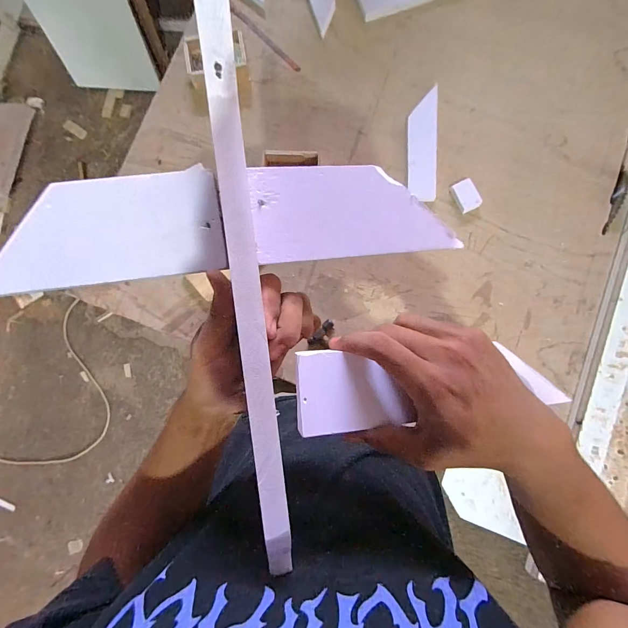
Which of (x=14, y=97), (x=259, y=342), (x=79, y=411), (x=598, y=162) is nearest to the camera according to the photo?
(x=259, y=342)

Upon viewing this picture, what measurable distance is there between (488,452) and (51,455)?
1.82 m

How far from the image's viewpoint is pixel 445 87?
27.70 inches

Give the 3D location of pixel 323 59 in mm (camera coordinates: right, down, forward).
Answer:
(21, -558, 716)

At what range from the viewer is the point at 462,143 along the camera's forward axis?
2.305 ft

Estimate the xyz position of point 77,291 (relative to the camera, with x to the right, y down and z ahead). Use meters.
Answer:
(-0.501, -0.048, 0.690)

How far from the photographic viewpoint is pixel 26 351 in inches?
59.05

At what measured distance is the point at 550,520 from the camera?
259mm

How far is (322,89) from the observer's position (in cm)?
71.2

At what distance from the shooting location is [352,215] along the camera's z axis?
0.861ft

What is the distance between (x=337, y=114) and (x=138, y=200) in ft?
2.03

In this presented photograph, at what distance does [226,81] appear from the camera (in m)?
0.20

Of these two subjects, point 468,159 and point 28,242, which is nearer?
point 28,242

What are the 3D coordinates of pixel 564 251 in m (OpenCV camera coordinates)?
(0.512, -0.127, 0.666)

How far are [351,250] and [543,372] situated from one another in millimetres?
583

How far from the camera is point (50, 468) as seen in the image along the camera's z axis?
1.41 meters

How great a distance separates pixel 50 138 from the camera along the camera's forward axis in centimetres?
155.7

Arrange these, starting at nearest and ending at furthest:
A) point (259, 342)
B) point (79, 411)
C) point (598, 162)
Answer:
point (259, 342)
point (598, 162)
point (79, 411)

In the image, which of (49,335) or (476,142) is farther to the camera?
(49,335)

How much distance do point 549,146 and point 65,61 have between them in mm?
1925

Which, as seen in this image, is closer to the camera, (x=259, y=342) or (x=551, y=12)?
(x=259, y=342)

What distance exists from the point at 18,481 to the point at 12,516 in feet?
0.58

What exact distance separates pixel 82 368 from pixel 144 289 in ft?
3.51
